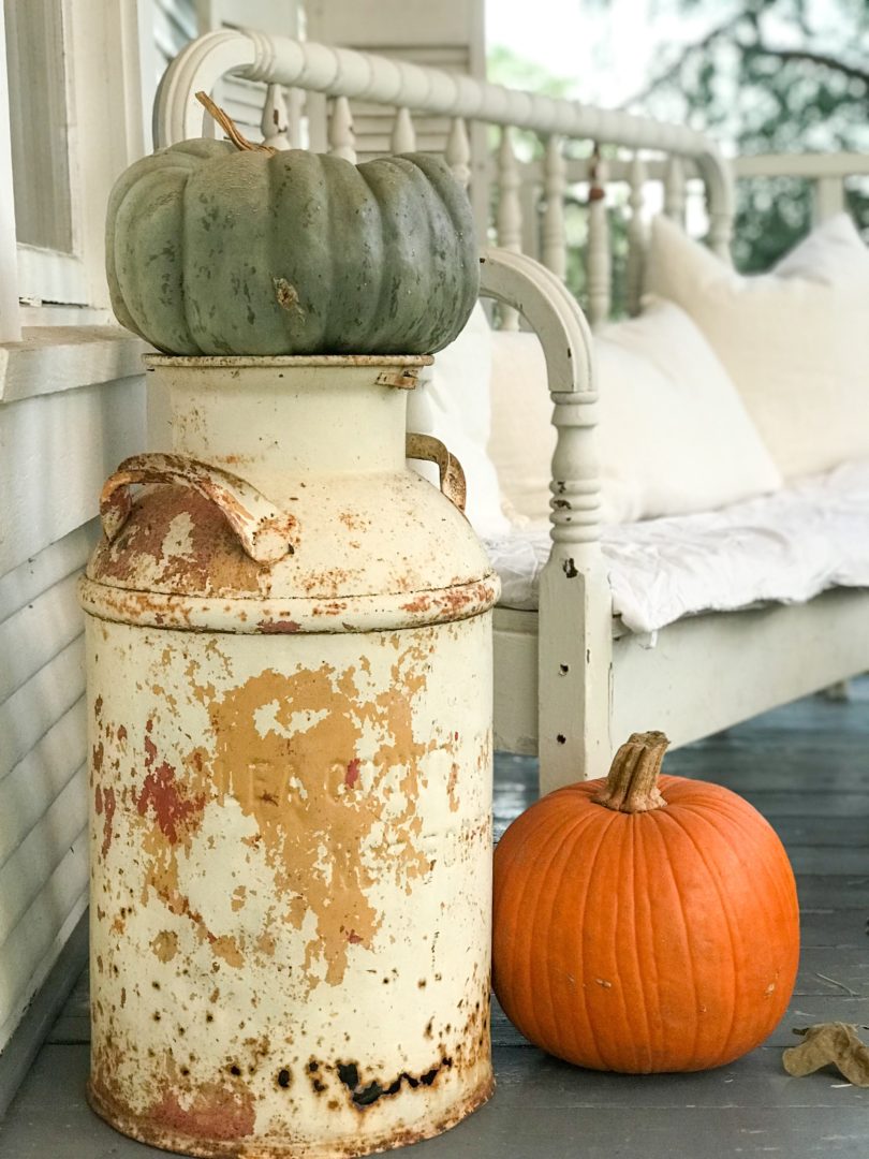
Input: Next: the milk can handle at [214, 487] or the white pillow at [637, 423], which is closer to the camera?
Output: the milk can handle
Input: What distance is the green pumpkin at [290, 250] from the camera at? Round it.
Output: 6 ft
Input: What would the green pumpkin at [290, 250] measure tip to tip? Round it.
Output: 1 ft
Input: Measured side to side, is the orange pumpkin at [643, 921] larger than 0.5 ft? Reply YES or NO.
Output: YES
